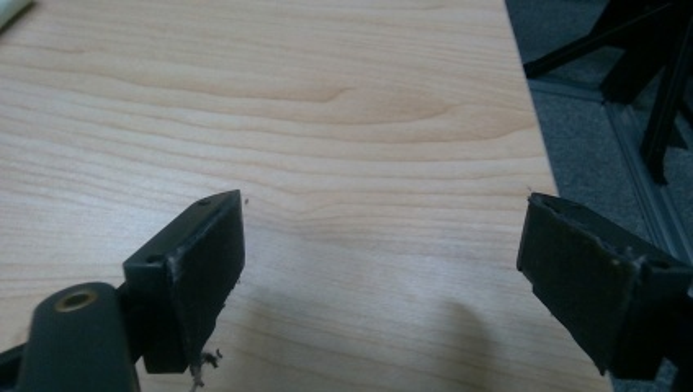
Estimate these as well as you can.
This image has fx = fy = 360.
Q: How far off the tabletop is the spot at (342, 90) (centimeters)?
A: 0.0 cm
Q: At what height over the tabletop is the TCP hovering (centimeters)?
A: 1.7 cm
